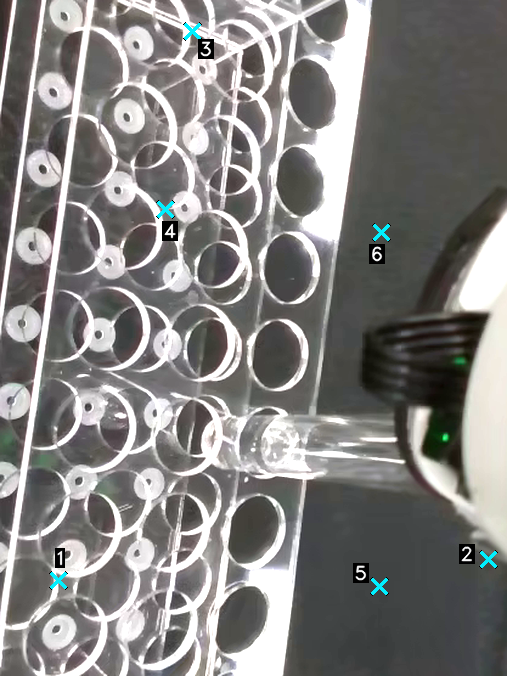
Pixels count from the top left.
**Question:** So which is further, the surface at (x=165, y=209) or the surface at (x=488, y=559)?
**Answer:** the surface at (x=488, y=559)

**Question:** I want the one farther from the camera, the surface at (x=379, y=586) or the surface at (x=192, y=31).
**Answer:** the surface at (x=379, y=586)

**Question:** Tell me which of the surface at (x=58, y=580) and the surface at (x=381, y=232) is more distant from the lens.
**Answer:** the surface at (x=381, y=232)

